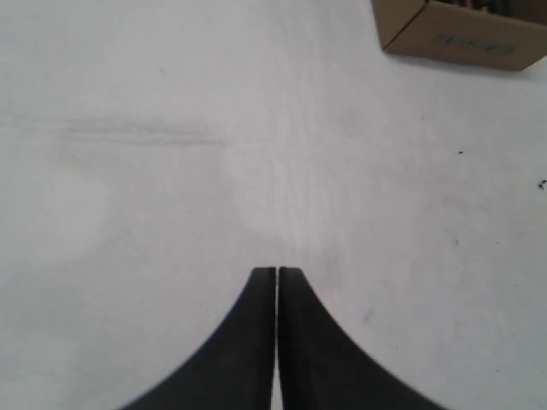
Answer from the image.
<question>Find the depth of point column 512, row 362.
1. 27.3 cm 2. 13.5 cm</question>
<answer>1</answer>
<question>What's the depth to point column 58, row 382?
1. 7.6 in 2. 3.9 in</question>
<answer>1</answer>
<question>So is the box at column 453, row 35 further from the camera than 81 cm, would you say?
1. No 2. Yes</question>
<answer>1</answer>
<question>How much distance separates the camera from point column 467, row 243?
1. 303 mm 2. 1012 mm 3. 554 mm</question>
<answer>1</answer>
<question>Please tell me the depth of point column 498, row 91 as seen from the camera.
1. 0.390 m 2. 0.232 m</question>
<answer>1</answer>
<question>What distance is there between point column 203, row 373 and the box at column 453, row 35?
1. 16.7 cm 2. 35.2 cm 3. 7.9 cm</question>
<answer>2</answer>
